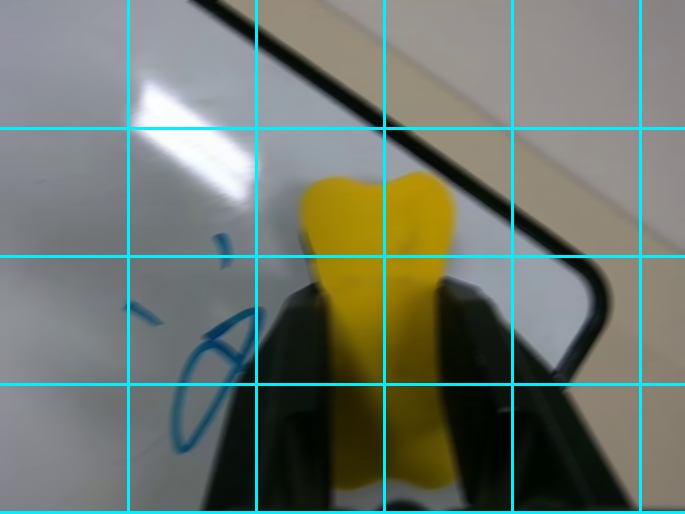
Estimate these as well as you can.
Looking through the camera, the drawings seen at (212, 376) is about 4.3 inches away.
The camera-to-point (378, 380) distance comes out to 3.5 inches.
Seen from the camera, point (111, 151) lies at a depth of 4.6 inches.
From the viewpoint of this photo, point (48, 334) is 4.3 inches away.
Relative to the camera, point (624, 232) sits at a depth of 4.8 inches.
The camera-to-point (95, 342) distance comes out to 4.3 inches.
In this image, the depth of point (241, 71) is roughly 4.7 inches.
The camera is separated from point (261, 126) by 4.7 inches.
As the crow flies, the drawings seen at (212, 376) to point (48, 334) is 1.7 inches.
